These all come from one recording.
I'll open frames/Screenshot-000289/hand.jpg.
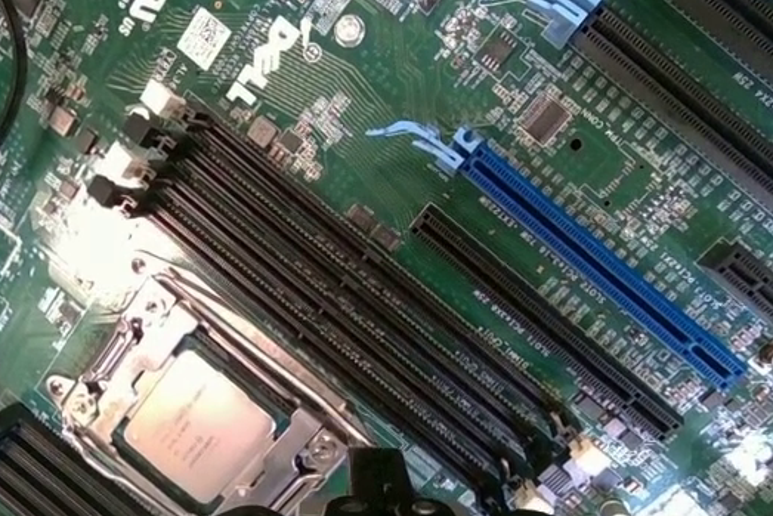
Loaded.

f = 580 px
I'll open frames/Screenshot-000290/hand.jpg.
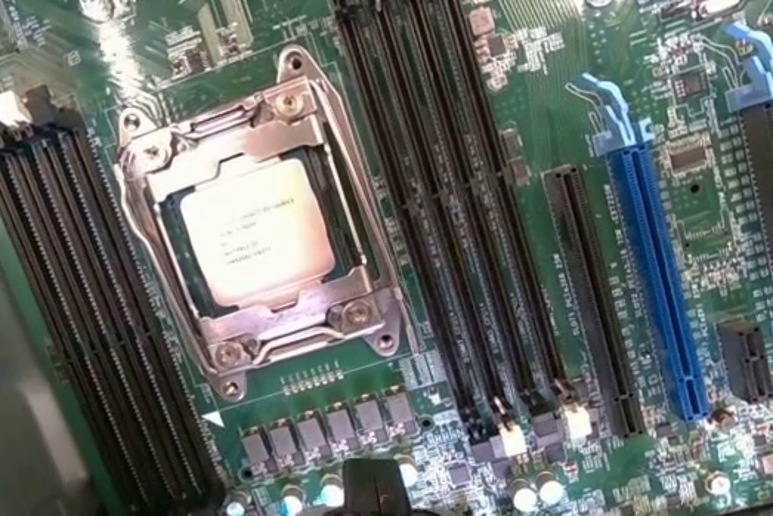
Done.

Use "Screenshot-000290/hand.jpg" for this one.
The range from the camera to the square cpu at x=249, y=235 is 186mm.
